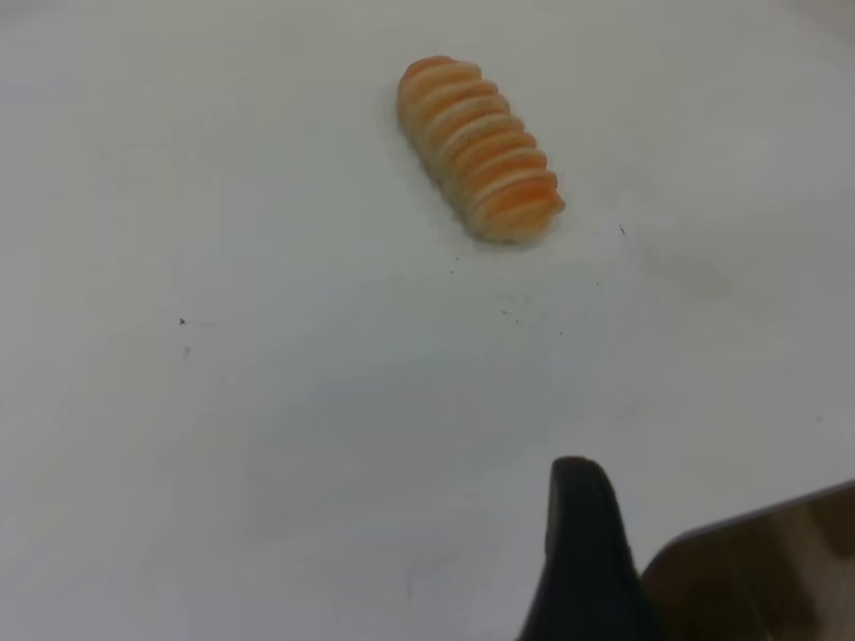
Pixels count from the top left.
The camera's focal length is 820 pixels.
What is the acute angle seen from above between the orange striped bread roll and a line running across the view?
64 degrees
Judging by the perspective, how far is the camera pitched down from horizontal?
61 degrees
